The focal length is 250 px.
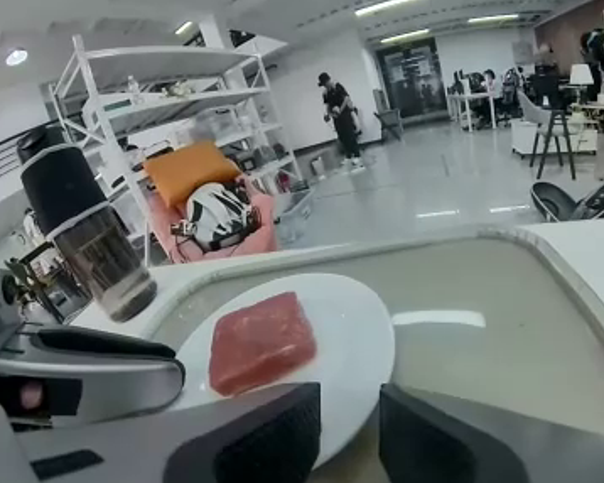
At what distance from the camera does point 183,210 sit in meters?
1.572

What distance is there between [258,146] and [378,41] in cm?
429.1

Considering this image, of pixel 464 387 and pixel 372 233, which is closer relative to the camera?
pixel 464 387

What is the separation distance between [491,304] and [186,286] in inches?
12.18

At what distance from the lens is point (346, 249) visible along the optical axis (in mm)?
250

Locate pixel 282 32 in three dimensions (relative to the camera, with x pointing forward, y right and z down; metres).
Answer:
(4.205, -0.504, -3.959)

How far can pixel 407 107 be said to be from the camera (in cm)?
519.9

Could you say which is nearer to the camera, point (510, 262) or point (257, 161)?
point (510, 262)

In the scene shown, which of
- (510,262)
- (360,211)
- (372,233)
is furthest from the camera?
(360,211)

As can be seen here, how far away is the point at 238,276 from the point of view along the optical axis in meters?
0.290

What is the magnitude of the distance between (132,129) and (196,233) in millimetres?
1370

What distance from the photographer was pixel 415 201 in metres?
2.273

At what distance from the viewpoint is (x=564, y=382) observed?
68 millimetres

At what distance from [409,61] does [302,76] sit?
94.47 inches

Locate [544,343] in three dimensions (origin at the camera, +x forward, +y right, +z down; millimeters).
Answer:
(89, 122, 52)

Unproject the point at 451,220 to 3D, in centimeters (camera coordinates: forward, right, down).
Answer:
(176.2, 114.9, -17.9)

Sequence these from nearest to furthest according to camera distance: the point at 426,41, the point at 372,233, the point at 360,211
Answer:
the point at 372,233 → the point at 360,211 → the point at 426,41

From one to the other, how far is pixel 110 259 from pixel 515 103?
6269mm

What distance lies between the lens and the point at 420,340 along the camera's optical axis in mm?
128

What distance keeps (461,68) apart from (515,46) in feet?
4.531

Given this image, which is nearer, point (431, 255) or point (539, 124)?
point (431, 255)

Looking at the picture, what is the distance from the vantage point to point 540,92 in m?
2.672

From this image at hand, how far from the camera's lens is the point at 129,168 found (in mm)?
1484
